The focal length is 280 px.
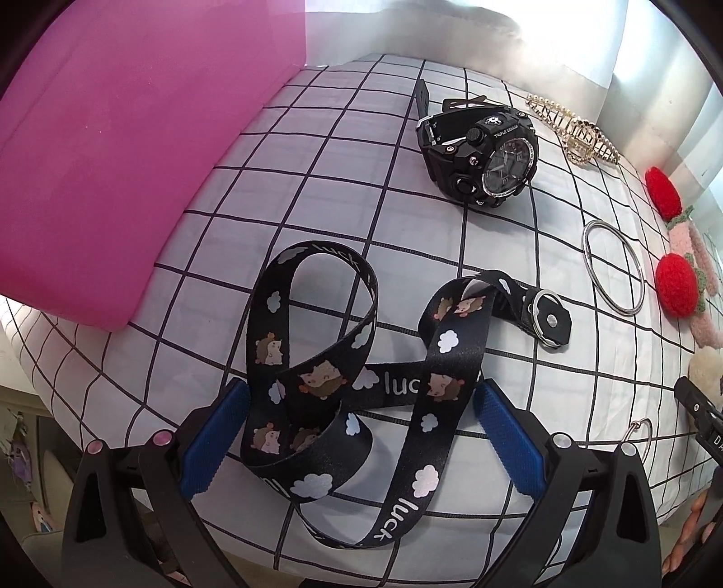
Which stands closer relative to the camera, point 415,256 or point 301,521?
point 301,521

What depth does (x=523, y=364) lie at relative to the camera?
0.369 feet

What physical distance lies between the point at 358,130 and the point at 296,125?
0.153 ft

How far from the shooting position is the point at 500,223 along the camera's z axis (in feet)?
0.455

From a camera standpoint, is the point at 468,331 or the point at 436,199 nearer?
the point at 468,331

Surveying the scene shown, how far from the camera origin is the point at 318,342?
4.58 inches

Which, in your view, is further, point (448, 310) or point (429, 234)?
point (429, 234)

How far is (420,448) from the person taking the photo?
0.316ft

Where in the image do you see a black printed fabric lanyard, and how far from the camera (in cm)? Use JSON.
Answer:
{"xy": [361, 385], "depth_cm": 10.6}

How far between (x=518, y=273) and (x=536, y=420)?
3.20 inches

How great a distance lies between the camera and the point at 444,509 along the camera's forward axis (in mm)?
90

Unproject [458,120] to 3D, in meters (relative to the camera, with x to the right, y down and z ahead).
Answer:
(0.061, -0.112, 0.137)

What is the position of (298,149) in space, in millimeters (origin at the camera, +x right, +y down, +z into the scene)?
(-41, -99, 158)

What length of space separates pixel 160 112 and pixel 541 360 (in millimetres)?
223

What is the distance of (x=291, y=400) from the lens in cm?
9.5

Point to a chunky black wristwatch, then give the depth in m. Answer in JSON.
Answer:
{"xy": [481, 156], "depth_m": 0.106}

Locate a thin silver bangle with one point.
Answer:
[612,266]

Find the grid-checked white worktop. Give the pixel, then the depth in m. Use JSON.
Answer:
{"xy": [316, 150], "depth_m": 0.157}

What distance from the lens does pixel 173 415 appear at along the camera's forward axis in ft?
0.341

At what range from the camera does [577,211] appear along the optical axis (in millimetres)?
145

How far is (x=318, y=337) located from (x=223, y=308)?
0.050 m
